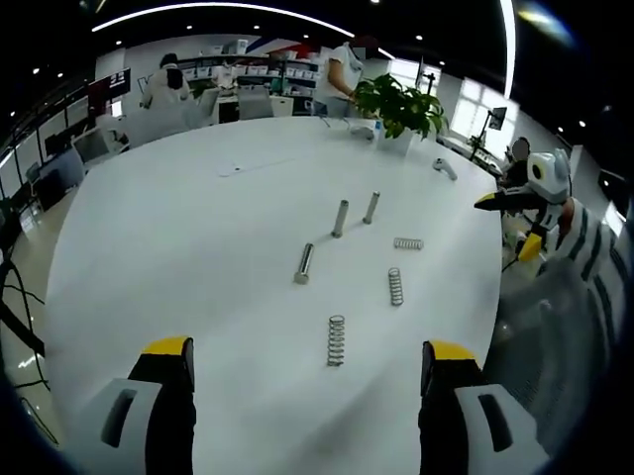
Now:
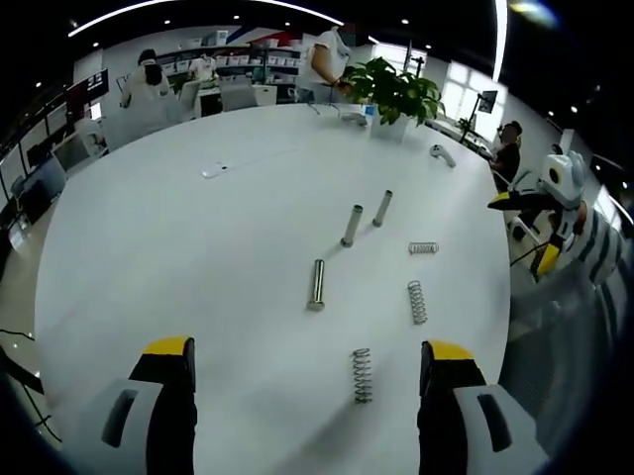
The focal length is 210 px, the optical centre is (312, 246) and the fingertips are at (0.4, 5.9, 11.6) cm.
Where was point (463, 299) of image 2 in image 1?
[444, 291]
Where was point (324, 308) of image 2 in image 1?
[309, 281]
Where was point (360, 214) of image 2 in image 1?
[346, 208]
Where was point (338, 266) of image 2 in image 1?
[326, 252]
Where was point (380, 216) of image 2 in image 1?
[370, 214]
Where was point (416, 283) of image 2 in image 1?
[396, 270]
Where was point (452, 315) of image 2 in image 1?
[431, 303]
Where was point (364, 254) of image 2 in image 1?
[352, 246]
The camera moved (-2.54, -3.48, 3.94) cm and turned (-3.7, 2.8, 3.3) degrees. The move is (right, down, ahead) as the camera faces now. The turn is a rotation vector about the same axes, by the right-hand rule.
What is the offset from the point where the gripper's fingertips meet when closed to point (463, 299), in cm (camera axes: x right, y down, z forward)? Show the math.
Match in image 1: (444, 291)
Lens distortion: too large to triangulate
Estimated depth ≈ 23.1 cm
Right of the camera ≈ 21.0 cm
Down from the camera ≈ 7.4 cm
Offset = (right, down, depth) - fingertips = (21.0, 7.4, 23.1) - (0.4, 5.9, 11.6) = (20.6, 1.5, 11.5) cm
Would closing now pinch that exact spot? no
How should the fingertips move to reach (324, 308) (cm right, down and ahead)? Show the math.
Match in image 1: (309, 281)
Lens distortion: small
With the camera's turn undone = (309, 281) rotated by (3.7, -2.8, -3.3) degrees = (300, 268)
Disparity in y = 268 - 308 = -40 px
Pixels from centre = 268 - 246 = 22 px
Depth = (focal length × move down - pixels from centre × move ahead) / disparity = (210 × (-3.48) - 22 × 3.94) / (-40) = (-730.8 - 86.68) / (-40) = -817.48 / (-40) = 20.4 cm
Right of the camera ≈ 1.2 cm
Down from the camera ≈ 6.2 cm
Offset = (right, down, depth) - fingertips = (1.2, 6.2, 20.4) - (0.4, 5.9, 11.6) = (0.8, 0.3, 8.8) cm
Would closing now pinch that exact spot? no
